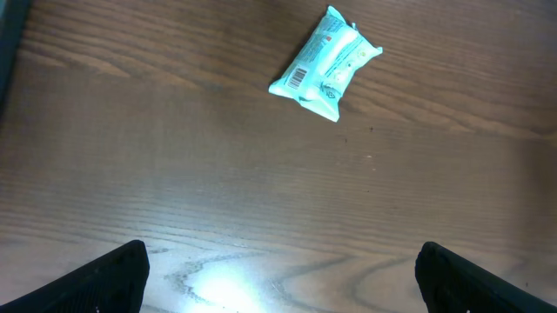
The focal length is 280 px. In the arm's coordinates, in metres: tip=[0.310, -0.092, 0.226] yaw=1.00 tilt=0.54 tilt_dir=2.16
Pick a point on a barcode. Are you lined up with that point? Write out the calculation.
Barcode: at (297, 78)
Spot straight below the gripper: (231, 192)
Gap right in the picture ≈ 0.067 m
Gap up in the picture ≈ 0.126 m
Picture right, in the arm's axes = (cos(yaw), sin(yaw)) = (cos(1.00), sin(1.00)) = (0.540, 0.841)
Picture up, in the arm's axes = (-sin(yaw), cos(yaw)) = (-0.841, 0.540)
Move = gap right × picture right + gap up × picture up = 0.067 × (0.540, 0.841) + 0.126 × (-0.841, 0.540) = (-0.070, 0.124) m
Target = tip + move = (0.310, -0.092) + (-0.070, 0.124) = (0.240, 0.032) m
Distance to move = √((-0.070)² + 0.124²) = 0.142 m
Lined up (within 0.02 m)? 0.142 ≥ 0.02, so no
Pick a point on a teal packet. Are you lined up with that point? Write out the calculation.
Teal packet: at (337, 51)
Spot straight below the gripper: (231, 192)
Gap right in the picture ≈ 0.112 m
Gap up in the picture ≈ 0.160 m
Picture right, in the arm's axes = (cos(yaw), sin(yaw)) = (cos(1.00), sin(1.00)) = (0.540, 0.841)
Picture up, in the arm's axes = (-sin(yaw), cos(yaw)) = (-0.841, 0.540)
Move = gap right × picture right + gap up × picture up = 0.112 × (0.540, 0.841) + 0.160 × (-0.841, 0.540) = (-0.074, 0.181) m
Target = tip + move = (0.310, -0.092) + (-0.074, 0.181) = (0.236, 0.089) m
Distance to move = √((-0.074)² + 0.181²) = 0.196 m
Lined up (within 0.02 m)? 0.196 ≥ 0.02, so no
